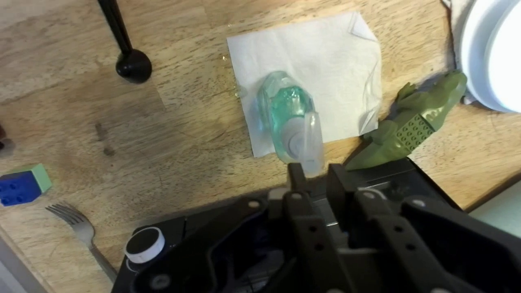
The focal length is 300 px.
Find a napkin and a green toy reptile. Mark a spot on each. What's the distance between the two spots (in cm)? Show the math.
Napkin: at (338, 81), depth ≈ 34.7 cm
Green toy reptile: at (407, 127), depth ≈ 32.2 cm
Difference across the image ≈ 8.7 cm
Depth difference = 34.7 − 32.2 = 2.5 cm
Total distance = √(difference across the image² + depth difference²) = √(8.7² + 2.5²) = 9.1 cm
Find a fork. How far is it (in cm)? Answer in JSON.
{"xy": [85, 233], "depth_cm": 40.6}
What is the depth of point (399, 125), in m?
0.33
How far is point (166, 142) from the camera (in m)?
0.37
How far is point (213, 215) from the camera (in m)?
0.37
